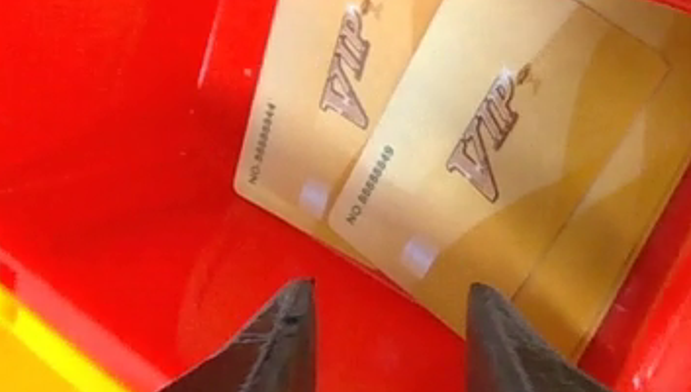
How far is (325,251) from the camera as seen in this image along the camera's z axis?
0.765ft

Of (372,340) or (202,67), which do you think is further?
(202,67)

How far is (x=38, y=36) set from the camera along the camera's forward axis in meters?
0.199

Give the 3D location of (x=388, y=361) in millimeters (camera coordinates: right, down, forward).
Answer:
(10, 39, 199)

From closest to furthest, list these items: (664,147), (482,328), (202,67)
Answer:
(482,328) → (664,147) → (202,67)

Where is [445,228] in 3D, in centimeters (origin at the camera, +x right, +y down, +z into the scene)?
(2.5, 0.8, 21.1)

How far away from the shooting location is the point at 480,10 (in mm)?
195

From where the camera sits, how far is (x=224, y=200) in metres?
0.247

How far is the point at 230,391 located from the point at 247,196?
0.155m

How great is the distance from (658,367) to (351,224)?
0.322 feet

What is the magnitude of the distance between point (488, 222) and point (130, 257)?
0.087 meters

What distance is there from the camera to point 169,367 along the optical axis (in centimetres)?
17.4

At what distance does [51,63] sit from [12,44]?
0.012 meters

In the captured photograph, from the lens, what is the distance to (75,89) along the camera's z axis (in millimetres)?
215

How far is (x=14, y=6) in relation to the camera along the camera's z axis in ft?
0.625

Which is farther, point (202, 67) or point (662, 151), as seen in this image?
point (202, 67)

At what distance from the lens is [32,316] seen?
0.194 metres

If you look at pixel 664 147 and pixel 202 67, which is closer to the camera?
pixel 664 147

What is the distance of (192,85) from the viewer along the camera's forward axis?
0.250 m

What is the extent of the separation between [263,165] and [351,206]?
3.2 cm

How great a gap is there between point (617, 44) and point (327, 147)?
0.272ft

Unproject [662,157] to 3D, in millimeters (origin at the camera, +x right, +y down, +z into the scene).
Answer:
(69, -8, 179)

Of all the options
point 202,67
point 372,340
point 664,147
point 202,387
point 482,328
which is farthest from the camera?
point 202,67
